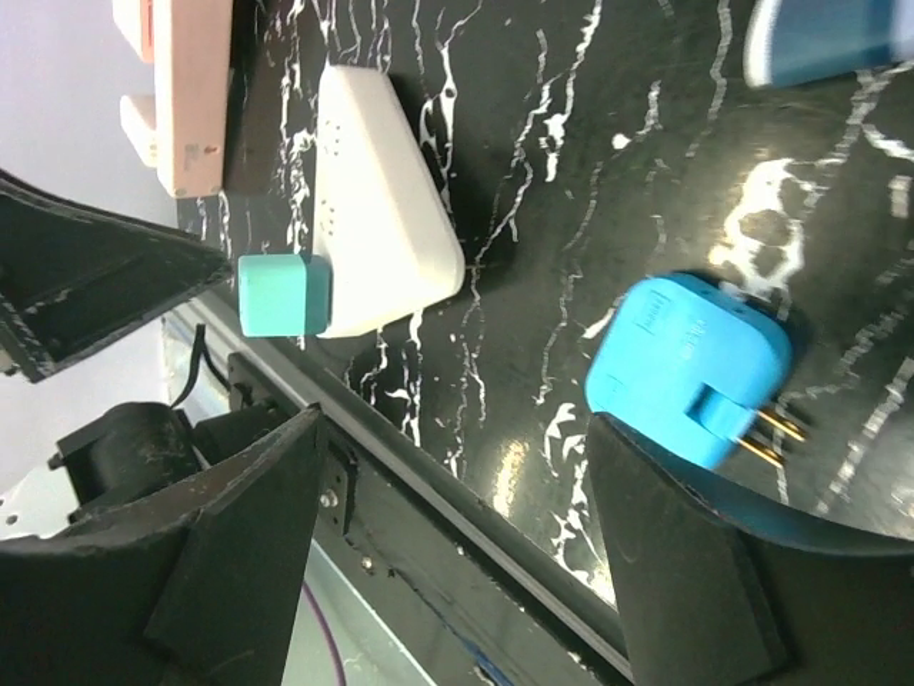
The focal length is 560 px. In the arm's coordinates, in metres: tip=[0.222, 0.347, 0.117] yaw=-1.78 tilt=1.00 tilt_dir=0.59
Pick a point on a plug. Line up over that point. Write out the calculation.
Plug: pixel (690, 365)
Spot straight below the gripper: (635, 362)
Error right in the picture ≈ 0.021 m
Error up in the picture ≈ 0.002 m
Picture right, in the arm's axes = (cos(yaw), sin(yaw)) = (cos(-1.78), sin(-1.78)) = (-0.208, -0.978)
Picture up, in the arm's axes = (-sin(yaw), cos(yaw)) = (0.978, -0.208)
Move = error right × picture right + error up × picture up = 0.021 × (-0.208, -0.978) + 0.002 × (0.978, -0.208) = (-0.002, -0.021) m
Target = tip + move = (0.222, 0.347) + (-0.002, -0.021) = (0.220, 0.326) m
Distance to move = √((-0.002)² + (-0.021)²) = 0.021 m
Lined up before the move (within 0.02 m)? 0.021 ≥ 0.02, so no
